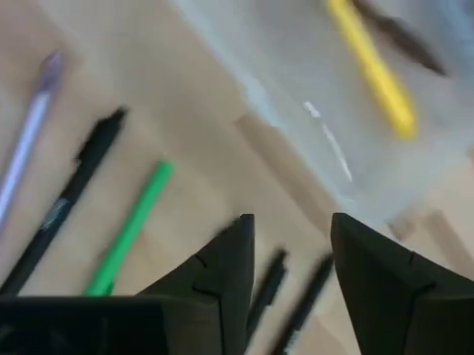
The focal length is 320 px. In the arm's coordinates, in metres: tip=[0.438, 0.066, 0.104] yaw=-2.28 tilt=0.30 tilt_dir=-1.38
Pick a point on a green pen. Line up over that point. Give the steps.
Green pen: at (133, 229)
Where the gripper would land: (256, 184)
Offset right in the image ≈ -0.078 m
Offset up in the image ≈ -0.025 m
Image right, in the arm's axes = (cos(yaw), sin(yaw)) = (cos(-2.28), sin(-2.28)) = (-0.651, -0.759)
Image up, in the arm's axes = (-sin(yaw), cos(yaw)) = (0.759, -0.651)
Move = offset right × image right + offset up × image up = -0.078 × (-0.651, -0.759) + (-0.025) × (0.759, -0.651) = (0.032, 0.075) m
New position = tip + move = (0.438, 0.066) + (0.032, 0.075) = (0.470, 0.141) m
Length of the move = √(0.032² + 0.075²) = 0.082 m
Lined up already (within 0.02 m)? 0.082 ≥ 0.02, so no
